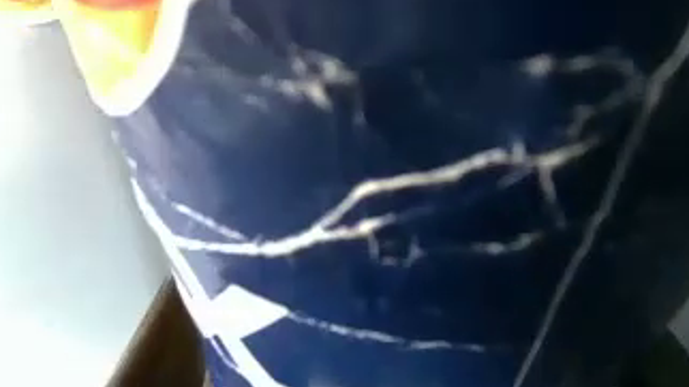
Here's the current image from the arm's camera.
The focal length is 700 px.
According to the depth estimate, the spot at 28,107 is 0.33 m from the camera.
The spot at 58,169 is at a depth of 0.30 m.
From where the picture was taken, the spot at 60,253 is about 0.27 m away.
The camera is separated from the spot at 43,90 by 0.33 m.
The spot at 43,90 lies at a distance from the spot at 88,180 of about 0.07 m.
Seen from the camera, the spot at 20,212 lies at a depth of 0.29 m.
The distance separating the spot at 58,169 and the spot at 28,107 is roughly 0.05 m.
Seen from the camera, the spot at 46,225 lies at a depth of 0.28 m.
